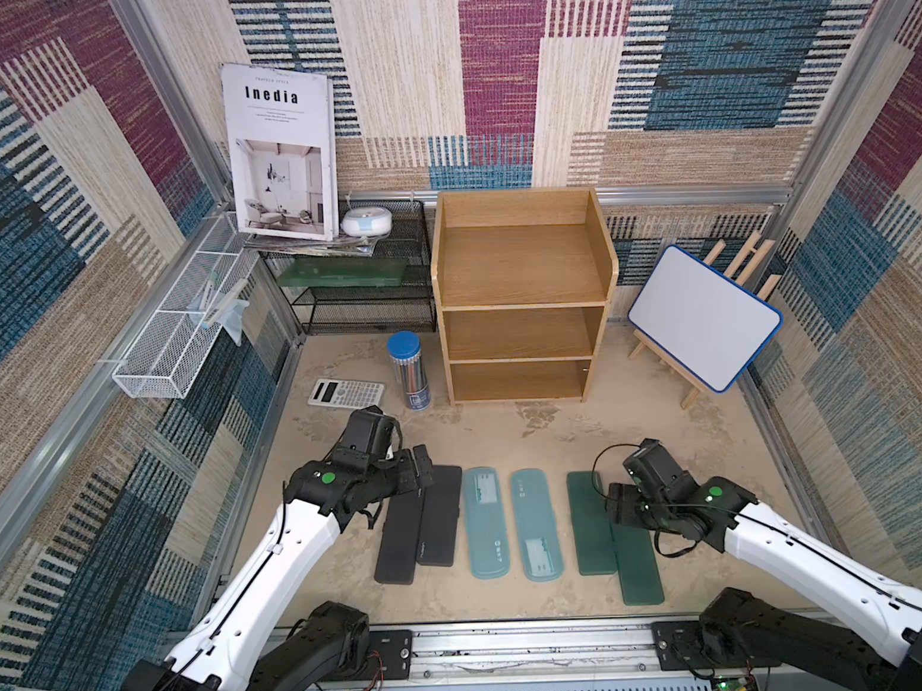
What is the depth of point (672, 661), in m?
0.74
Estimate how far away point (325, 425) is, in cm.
104.3
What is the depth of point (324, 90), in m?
0.76
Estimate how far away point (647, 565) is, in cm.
82.2
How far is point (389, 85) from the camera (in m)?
0.80
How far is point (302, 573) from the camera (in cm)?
48.2
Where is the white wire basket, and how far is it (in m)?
(163, 362), 0.713 m
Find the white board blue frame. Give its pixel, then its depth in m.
(724, 328), 0.892 m
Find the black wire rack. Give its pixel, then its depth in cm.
(379, 292), 118.2 cm
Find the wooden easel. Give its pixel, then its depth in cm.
(760, 253), 88.4 cm
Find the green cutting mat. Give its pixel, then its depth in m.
(303, 270), 1.013 m
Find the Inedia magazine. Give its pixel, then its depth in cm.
(284, 124), 77.5 cm
